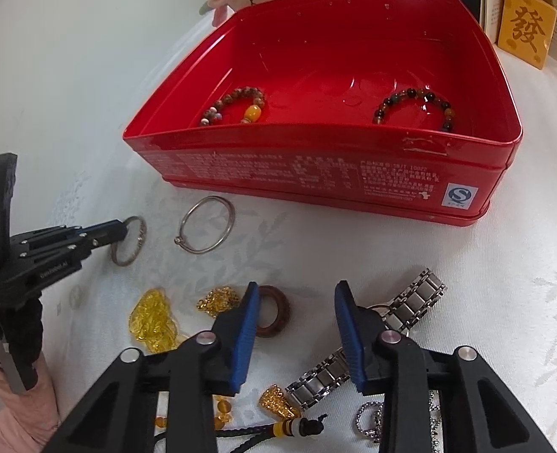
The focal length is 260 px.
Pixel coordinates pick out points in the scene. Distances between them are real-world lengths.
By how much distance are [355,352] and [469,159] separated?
0.265ft

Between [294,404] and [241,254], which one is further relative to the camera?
[241,254]

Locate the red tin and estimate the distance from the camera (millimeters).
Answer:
(492, 80), 87 millimeters

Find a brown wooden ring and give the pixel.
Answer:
[275, 310]

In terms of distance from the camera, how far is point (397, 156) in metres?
0.09

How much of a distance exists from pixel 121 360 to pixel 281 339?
0.285 feet

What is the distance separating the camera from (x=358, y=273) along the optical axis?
132 mm

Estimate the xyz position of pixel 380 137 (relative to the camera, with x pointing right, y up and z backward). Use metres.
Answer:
(0.038, 0.033, -0.088)

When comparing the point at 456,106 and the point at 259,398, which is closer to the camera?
the point at 259,398

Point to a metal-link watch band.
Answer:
(416, 297)

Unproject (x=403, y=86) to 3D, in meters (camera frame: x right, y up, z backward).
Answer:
(0.102, 0.116, -0.176)

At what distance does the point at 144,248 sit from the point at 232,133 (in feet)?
0.46

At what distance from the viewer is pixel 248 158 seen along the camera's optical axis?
0.444 ft

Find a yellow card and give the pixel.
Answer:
[526, 25]

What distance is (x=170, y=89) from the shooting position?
19.8 cm

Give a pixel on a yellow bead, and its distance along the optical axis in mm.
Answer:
(253,113), 208 mm

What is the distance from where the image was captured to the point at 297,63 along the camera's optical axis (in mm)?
240

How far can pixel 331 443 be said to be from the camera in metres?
0.10

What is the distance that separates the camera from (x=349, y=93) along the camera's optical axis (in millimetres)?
192

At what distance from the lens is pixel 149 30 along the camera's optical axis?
54.6cm

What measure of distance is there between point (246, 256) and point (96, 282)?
0.18 meters

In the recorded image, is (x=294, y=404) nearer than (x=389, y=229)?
Yes
